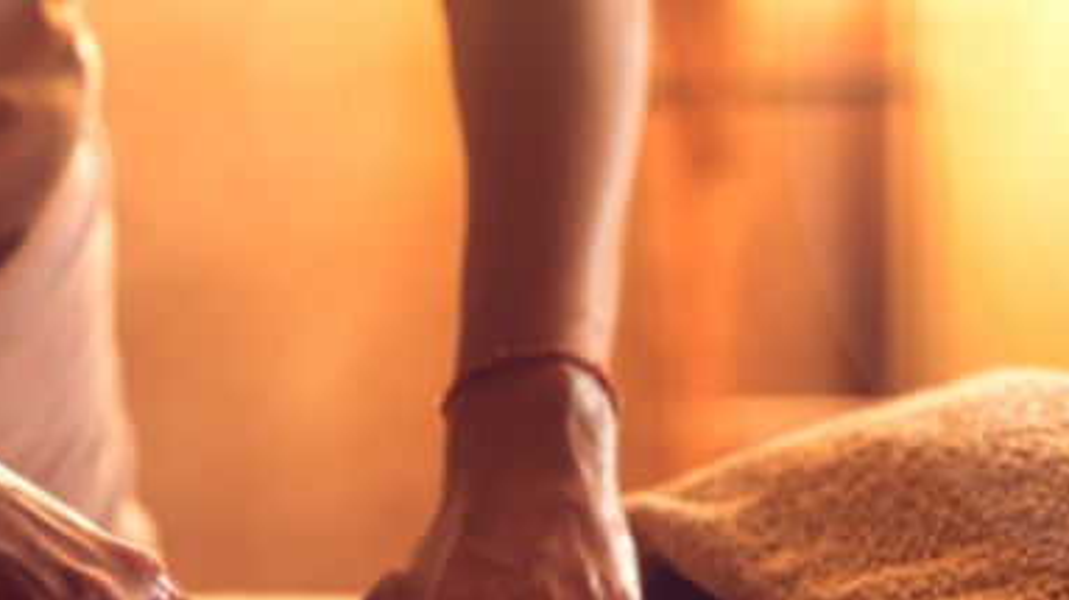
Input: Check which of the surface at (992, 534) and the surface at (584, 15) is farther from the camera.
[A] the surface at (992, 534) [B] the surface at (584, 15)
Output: B
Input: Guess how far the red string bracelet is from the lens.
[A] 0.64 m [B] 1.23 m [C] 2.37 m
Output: B
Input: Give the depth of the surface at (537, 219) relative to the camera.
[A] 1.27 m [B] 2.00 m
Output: A
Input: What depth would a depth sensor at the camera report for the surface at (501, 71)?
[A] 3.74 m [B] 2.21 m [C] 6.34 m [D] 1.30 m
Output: D
